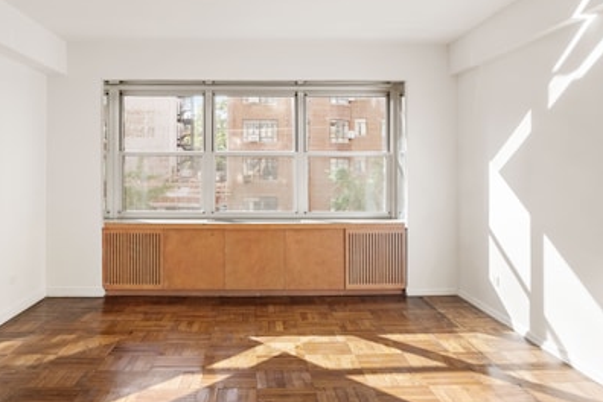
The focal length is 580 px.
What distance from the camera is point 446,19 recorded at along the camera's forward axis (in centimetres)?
523

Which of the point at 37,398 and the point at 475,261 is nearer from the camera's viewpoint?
the point at 37,398

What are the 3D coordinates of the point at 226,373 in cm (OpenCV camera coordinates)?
(-50, 114, 389)

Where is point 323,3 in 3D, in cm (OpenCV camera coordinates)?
(18, -160, 467)

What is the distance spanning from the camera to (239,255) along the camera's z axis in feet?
20.4

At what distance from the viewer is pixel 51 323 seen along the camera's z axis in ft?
16.6

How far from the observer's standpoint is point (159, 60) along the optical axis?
6.06 metres

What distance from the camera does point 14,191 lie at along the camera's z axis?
5.28 meters

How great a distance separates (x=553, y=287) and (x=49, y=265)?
15.8ft

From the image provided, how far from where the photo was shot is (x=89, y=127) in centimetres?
603

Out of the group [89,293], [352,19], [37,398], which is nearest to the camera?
[37,398]

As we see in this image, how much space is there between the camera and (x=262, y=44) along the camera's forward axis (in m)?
6.12

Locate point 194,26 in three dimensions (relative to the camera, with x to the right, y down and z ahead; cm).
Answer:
(-101, -164, 537)

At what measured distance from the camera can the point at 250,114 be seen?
6.56 metres

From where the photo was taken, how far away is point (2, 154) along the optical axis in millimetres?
5000

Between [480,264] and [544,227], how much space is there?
136 cm

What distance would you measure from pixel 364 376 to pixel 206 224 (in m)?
2.83

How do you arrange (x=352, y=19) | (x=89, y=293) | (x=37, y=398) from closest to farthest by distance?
(x=37, y=398), (x=352, y=19), (x=89, y=293)

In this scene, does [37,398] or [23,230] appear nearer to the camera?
[37,398]

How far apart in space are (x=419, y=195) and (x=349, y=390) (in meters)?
3.11

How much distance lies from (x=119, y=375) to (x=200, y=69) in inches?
135

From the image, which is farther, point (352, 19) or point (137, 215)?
point (137, 215)

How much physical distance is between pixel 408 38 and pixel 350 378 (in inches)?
143
